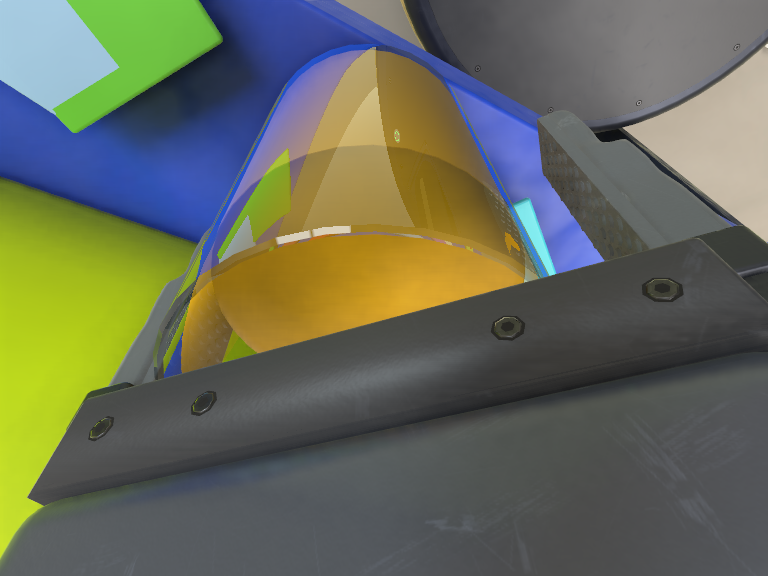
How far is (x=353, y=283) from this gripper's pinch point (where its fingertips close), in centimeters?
4.6

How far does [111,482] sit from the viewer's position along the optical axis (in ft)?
0.217

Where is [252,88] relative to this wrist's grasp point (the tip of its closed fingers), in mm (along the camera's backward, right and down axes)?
(-21, -52, -49)

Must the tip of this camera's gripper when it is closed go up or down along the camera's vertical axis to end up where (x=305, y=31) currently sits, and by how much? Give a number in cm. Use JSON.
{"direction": "up", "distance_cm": 6.4}

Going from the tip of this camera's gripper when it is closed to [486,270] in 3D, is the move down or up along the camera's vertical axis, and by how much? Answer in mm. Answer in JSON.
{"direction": "down", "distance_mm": 27}

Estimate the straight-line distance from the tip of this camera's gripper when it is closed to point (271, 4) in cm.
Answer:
8.1

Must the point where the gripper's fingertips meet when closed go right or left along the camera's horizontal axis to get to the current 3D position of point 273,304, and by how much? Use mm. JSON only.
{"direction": "left", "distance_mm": 31}

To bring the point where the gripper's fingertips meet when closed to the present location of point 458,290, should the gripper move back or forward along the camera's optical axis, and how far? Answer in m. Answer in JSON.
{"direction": "back", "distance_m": 0.030}

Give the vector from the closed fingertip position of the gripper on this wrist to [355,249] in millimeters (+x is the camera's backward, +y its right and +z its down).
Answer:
(40, -6, 22)

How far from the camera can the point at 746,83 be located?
0.867m

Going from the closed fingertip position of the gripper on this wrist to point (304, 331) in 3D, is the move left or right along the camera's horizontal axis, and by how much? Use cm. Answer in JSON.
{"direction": "left", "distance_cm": 2.3}

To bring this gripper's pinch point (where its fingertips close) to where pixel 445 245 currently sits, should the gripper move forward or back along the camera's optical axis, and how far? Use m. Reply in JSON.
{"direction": "back", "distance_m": 0.040}

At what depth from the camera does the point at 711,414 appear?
0.144 feet

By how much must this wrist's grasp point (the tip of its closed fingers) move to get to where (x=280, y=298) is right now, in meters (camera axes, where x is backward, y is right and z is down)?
(0.030, -0.028, 0.035)

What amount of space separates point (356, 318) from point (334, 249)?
2.6 cm

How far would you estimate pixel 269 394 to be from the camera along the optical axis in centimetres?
6.8

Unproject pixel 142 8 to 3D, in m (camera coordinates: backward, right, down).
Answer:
(-0.135, -0.076, -0.088)

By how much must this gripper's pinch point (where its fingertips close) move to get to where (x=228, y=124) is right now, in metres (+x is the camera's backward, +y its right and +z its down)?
(-0.030, -0.065, -0.038)

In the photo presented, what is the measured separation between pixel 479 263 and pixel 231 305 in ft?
0.234

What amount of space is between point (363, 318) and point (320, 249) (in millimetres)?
28
